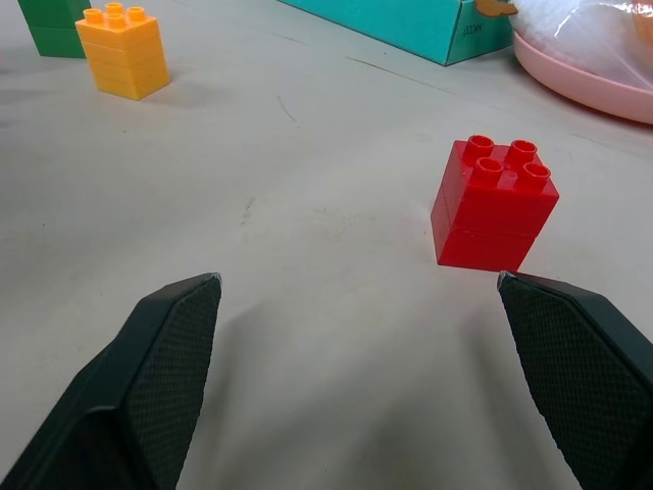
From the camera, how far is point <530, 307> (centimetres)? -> about 8.6 cm
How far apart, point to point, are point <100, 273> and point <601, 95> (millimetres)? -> about 290 mm
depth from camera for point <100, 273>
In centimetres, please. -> about 13.0 cm
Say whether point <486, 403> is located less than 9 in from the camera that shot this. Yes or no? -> yes
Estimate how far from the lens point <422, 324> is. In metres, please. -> about 0.125 m
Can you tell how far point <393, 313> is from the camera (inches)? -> about 5.0 in
